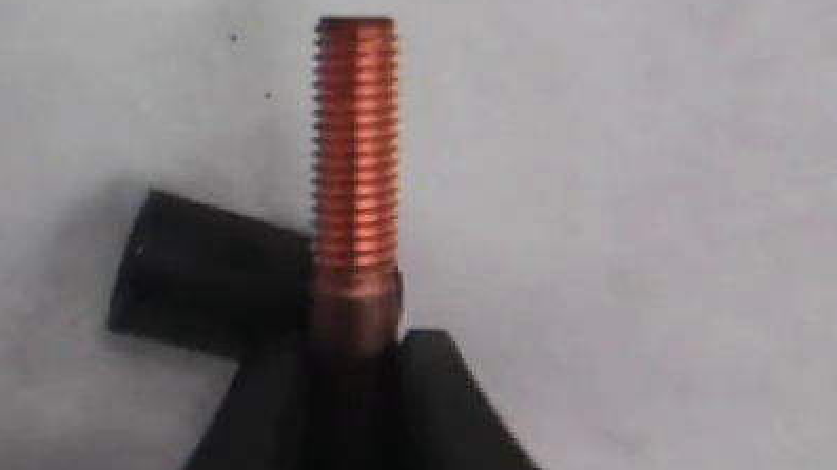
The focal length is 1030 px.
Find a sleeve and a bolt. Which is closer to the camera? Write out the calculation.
Sleeve: pixel (178, 262), depth ~ 13.2 cm
Bolt: pixel (357, 150), depth ~ 10.5 cm
Compare the depths: 10.5 < 13.2
Answer: bolt
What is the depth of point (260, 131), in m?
0.139
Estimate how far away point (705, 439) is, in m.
0.157
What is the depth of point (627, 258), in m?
0.151
